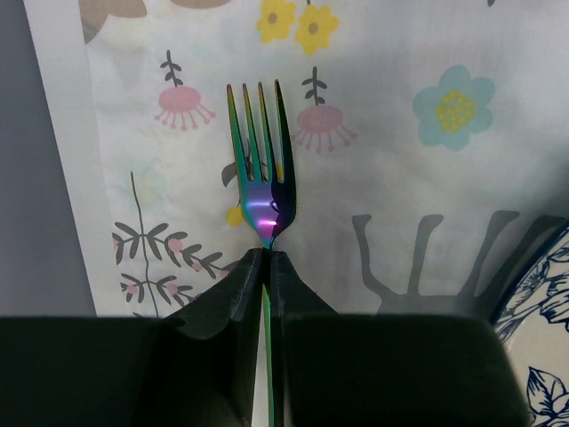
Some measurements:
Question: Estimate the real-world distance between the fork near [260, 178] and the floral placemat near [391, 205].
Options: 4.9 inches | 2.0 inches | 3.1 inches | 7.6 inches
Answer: 2.0 inches

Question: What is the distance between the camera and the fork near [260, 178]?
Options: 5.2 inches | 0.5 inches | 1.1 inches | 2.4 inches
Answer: 5.2 inches

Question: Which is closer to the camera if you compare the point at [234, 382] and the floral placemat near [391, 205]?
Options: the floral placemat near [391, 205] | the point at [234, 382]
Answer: the point at [234, 382]

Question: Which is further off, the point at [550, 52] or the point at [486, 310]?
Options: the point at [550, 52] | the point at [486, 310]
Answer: the point at [486, 310]

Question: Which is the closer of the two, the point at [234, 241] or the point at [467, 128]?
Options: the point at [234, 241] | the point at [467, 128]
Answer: the point at [467, 128]

